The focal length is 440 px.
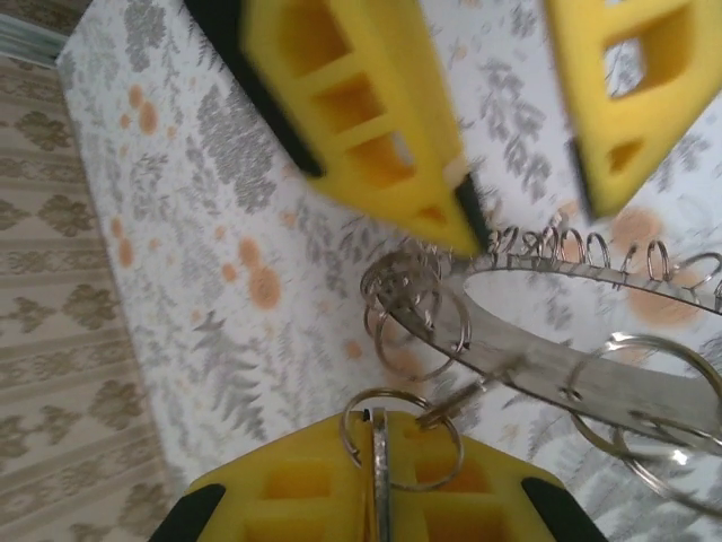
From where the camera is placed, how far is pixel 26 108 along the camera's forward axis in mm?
652

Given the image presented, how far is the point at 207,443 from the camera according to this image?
52.1 cm

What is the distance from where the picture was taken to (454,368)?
1.120 ft

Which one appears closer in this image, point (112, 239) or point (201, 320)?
point (201, 320)

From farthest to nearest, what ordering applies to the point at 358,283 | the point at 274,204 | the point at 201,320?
the point at 201,320 → the point at 274,204 → the point at 358,283

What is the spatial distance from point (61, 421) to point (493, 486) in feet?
2.078

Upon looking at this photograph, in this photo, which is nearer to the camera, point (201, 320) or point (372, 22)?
point (372, 22)

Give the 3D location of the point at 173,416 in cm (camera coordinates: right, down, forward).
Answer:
(-24.4, 18.4, 55.7)

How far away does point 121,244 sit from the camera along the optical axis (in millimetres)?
599

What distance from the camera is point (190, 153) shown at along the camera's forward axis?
50.3 cm

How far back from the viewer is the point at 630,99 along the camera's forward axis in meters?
0.066

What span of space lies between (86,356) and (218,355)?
22.7cm

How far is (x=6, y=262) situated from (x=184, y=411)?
299 millimetres

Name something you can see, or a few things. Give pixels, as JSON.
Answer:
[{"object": "keyring", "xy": [530, 359]}]

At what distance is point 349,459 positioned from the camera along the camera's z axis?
0.231ft

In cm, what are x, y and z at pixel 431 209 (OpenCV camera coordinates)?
(1.3, -1.2, 8.6)

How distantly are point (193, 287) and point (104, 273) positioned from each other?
226 millimetres

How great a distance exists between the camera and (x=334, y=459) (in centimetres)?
7.1
